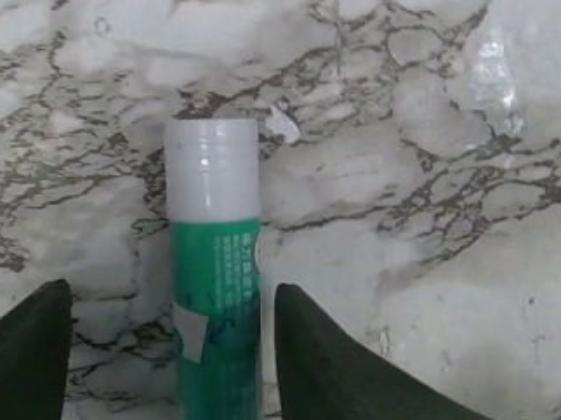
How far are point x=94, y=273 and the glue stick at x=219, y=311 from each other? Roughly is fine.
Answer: 3 cm.
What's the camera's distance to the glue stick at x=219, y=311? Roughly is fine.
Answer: 14 cm.
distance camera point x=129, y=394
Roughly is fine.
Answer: 16 cm.
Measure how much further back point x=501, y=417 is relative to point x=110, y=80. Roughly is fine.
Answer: 3 cm.
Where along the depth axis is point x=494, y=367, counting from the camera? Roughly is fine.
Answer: 17 cm.
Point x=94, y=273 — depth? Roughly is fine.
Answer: 15 cm.
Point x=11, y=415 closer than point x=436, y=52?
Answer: Yes.
